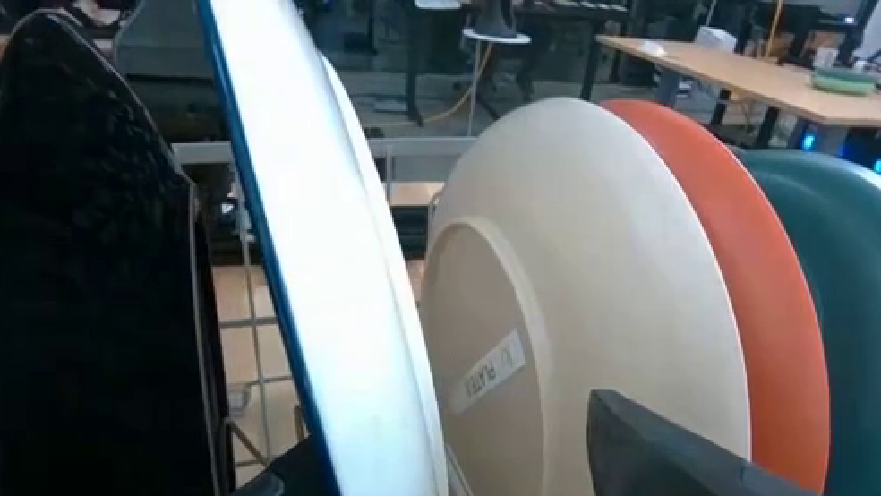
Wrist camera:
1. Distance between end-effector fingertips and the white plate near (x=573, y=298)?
0.059 m
